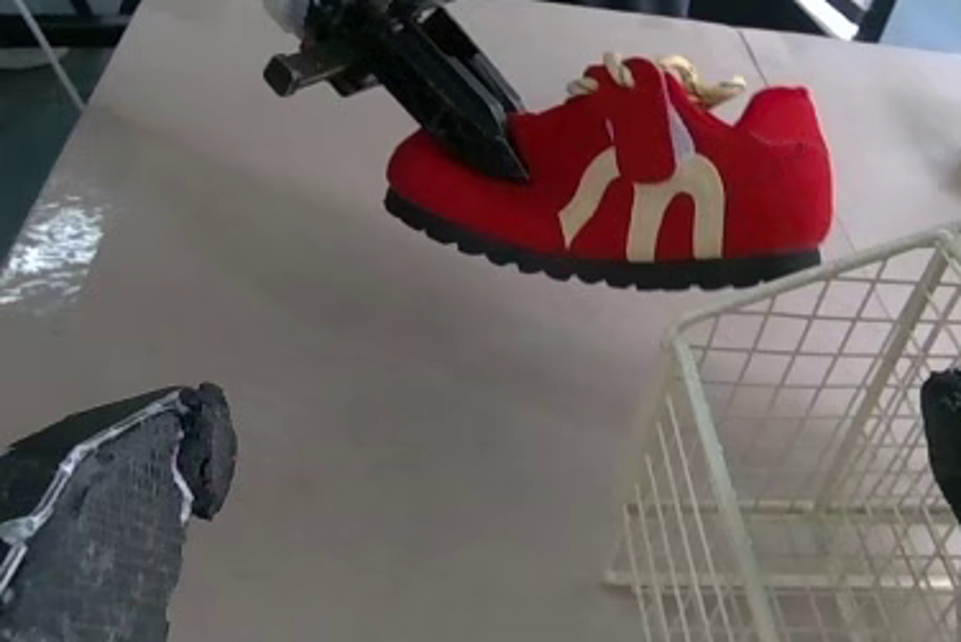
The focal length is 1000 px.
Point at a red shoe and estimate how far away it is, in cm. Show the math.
Pixel: (650, 195)
Edge pixels: (399, 146), (828, 194)
Size in pixels = √((828 − 399)² + (194 − 146)²) = 432 px
Actual size ≈ 14.8 cm
Distance = focal length × actual size / size in pixels = 1000 × 14.8 / 432 = 34.3 cm
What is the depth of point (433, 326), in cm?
39.2
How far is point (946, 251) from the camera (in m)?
0.236
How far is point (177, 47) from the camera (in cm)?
55.4
